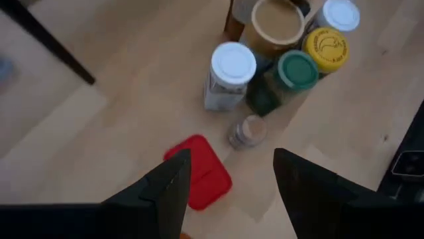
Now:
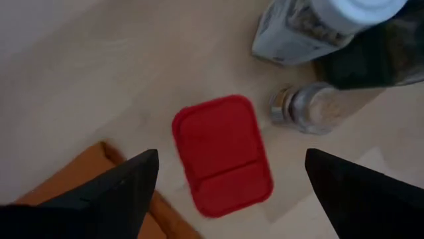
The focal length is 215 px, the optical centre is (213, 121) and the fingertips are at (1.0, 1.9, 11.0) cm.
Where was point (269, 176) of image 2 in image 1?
[228, 176]
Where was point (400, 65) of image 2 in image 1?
[278, 94]
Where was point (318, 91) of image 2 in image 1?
[245, 119]
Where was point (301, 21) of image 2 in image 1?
[217, 88]
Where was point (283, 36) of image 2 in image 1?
[214, 97]
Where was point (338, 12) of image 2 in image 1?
[226, 82]
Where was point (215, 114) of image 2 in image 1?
[185, 147]
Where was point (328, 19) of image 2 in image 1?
[225, 85]
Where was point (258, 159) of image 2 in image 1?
[214, 168]
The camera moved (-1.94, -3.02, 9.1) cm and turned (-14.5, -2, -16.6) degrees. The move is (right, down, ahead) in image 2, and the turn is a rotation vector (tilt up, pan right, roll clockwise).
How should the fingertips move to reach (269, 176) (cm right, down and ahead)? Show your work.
Same point in image 1: (228, 176)
Lens distortion: small
With the camera's turn undone = (228, 176) rotated by (14.5, 2, 16.6) degrees = (227, 124)
Shift in y = 124 − 176 = -52 px
Pixels from centre = 124 − 121 = 3 px
Depth = (focal length × move down − pixels from centre × move ahead) ÷ shift = (215 × (-3.02) − 3 × 9.1) ÷ (-52) = (-649.3 − 27.3) ÷ (-52) = -676.6 ÷ (-52) = 13.0 cm
Right of the camera = (x − centre x) × depth ÷ focal length = (269 − 213) × 13.0 ÷ 215 = 3.4 cm
Down from the camera = (y − centre y) × depth ÷ focal length = (176 − 121) × 13.0 ÷ 215 = 3.3 cm
From the fingertips = (right, down, depth) − fingertips = (3.4, 3.3, 13.0) − (1.0, 1.9, 11.0) = (2.4, 1.4, 2.0) cm
If I closed now, would that point be between the fingertips? no
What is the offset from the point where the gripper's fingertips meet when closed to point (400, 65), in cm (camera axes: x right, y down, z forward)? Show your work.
Same point in image 1: (278, 94)
Lens distortion: small
With the camera's turn undone = (278, 94) rotated by (14.5, 2, 16.6) degrees = (304, 59)
Shift in x = 304 − 400 = -96 px
Pixels from centre = 304 − 213 = 91 px
Depth = (focal length × move right − pixels from centre × move ahead) ÷ shift = (215 × (-1.94) − 91 × 9.1) ÷ (-96) = (-417.1 − 828.1) ÷ (-96) = -1245.2 ÷ (-96) = 13.0 cm
Right of the camera ≈ 11.5 cm
Down from the camera ≈ -3.4 cm
From the fingertips = (right, down, depth) − fingertips = (11.5, -3.4, 13.0) − (1.0, 1.9, 11.0) = (10.5, -5.3, 2.0) cm
If I closed now, would that point be between the fingertips? no
